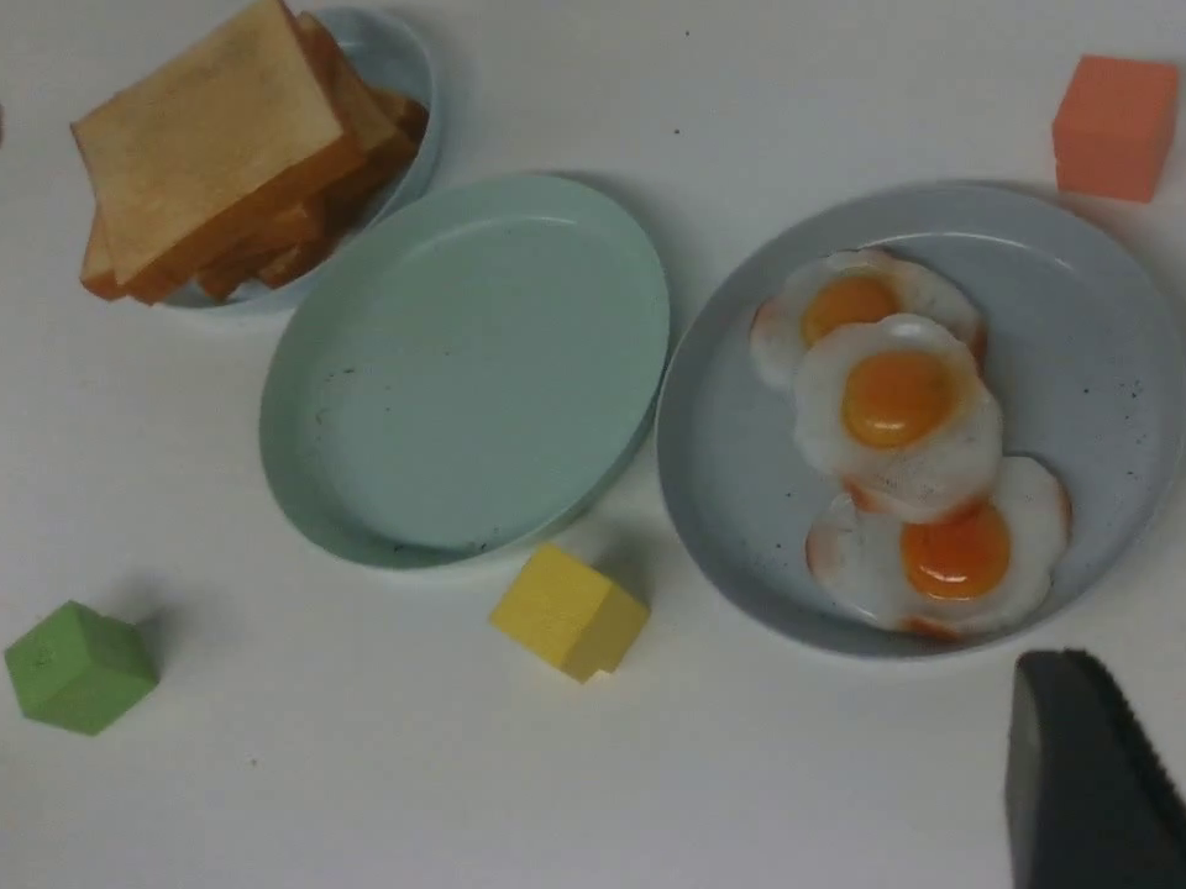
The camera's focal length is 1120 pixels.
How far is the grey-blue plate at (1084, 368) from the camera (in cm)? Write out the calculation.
Actual size ≈ 18.6 cm
Opposite edges: (736, 605), (1106, 236)
Size in pixels = sqrt((1106 - 736)^2 + (605 - 236)^2) = 523 px
Distance from the camera = focal length * actual size / size in pixels = 1120 * 18.6 / 523 = 39.8 cm
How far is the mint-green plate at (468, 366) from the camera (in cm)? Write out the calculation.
Actual size ≈ 18.5 cm
Opposite edges: (259, 424), (669, 321)
Size in pixels = sqrt((669 - 259)^2 + (424 - 321)^2) = 423 px
Distance from the camera = focal length * actual size / size in pixels = 1120 * 18.5 / 423 = 49.0 cm
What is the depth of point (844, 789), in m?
0.37
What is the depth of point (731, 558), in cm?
40.5
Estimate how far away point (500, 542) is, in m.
0.44
